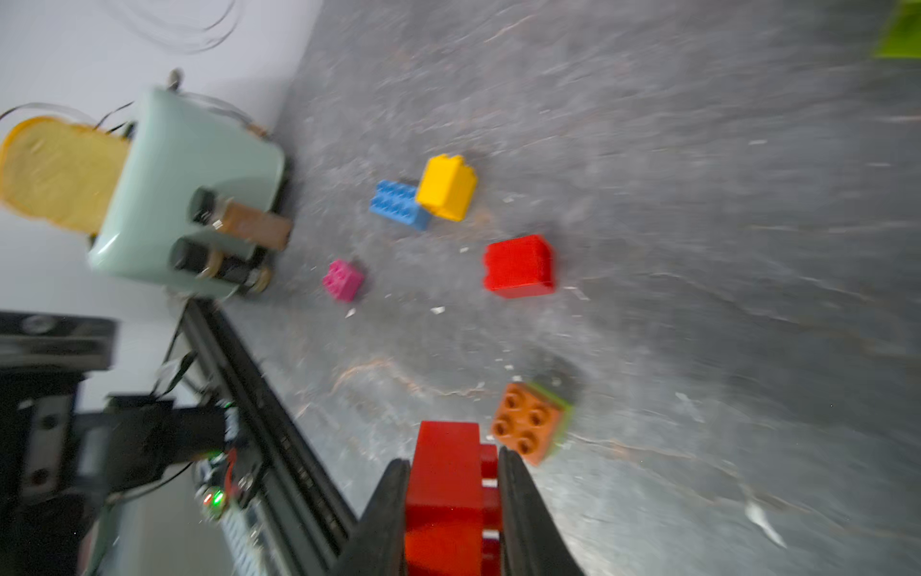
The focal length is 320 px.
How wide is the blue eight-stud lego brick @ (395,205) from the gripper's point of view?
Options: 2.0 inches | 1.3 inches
1.3 inches
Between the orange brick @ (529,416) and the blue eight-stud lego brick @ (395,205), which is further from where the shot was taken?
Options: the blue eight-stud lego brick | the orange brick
the blue eight-stud lego brick
